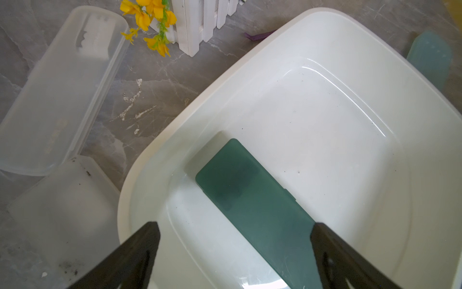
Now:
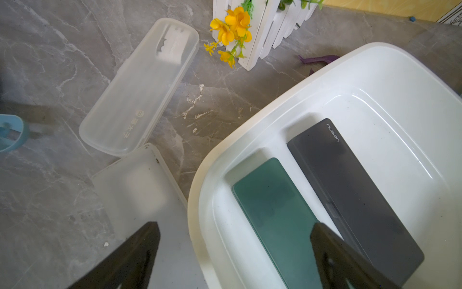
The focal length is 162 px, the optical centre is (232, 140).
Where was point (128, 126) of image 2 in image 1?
[53, 139]
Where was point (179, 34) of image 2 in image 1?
[103, 23]
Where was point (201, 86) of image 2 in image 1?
[139, 81]
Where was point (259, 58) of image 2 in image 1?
[203, 42]
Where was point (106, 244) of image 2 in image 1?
[44, 274]
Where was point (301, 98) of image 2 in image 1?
[240, 80]
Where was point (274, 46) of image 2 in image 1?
[219, 26]
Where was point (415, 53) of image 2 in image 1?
[365, 18]
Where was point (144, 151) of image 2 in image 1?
[71, 165]
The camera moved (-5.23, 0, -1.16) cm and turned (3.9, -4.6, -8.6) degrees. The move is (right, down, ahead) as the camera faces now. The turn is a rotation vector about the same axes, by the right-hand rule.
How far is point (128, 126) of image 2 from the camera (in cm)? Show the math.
In image 1: (53, 139)
Lens distortion: small
Without the rotation = (53, 139) rotated by (-3.9, 4.6, 8.6) degrees = (81, 126)
Shift in x = 81 − 128 = -47 px
Pixels from centre = 81 − 232 = -151 px
Depth = (focal length × move right − pixels from centre × move ahead) ÷ shift = (162 × (-5.23) − (-151) × (-1.16)) ÷ (-47) = (-847.26 − 175.16) ÷ (-47) = -1022.42 ÷ (-47) = 21.8 cm
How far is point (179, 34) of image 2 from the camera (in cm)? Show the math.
In image 1: (103, 23)
Lens distortion: small, but non-square pixels can throw off triangulation
Depth by eye ≈ 25.5 cm
